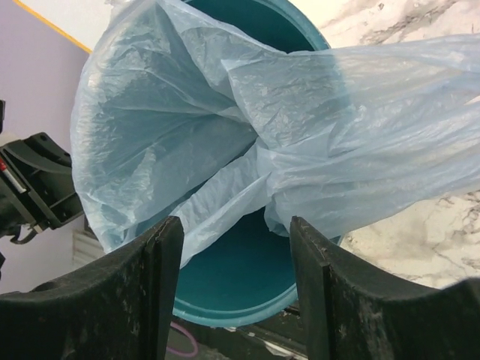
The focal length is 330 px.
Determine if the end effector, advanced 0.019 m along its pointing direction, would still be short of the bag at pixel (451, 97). Yes
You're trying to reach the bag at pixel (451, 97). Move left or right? Should be right.
